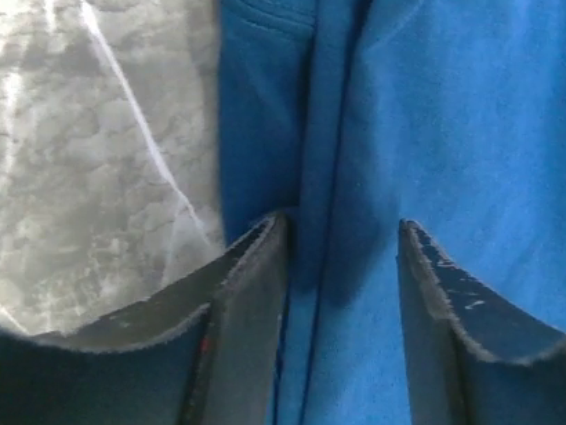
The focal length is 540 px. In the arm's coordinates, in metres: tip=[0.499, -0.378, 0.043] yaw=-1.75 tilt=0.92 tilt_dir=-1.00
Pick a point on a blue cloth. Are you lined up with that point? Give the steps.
Blue cloth: at (446, 61)
Spot straight below the gripper: (342, 229)
Gap right in the picture ≈ 0.033 m
Gap up in the picture ≈ 0.045 m
Picture right, in the arm's axes = (cos(yaw), sin(yaw)) = (cos(-1.75), sin(-1.75)) = (-0.178, -0.984)
Picture up, in the arm's axes = (-sin(yaw), cos(yaw)) = (0.984, -0.178)
Move = gap right · picture right + gap up · picture up = 0.033 · (-0.178, -0.984) + 0.045 · (0.984, -0.178) = (0.038, -0.040) m
Target = tip + move = (0.499, -0.378) + (0.038, -0.040) = (0.537, -0.418) m
Length of the move = √(0.038² + (-0.040)²) = 0.055 m
Lined up (within 0.02 m)? 0.055 ≥ 0.02, so no
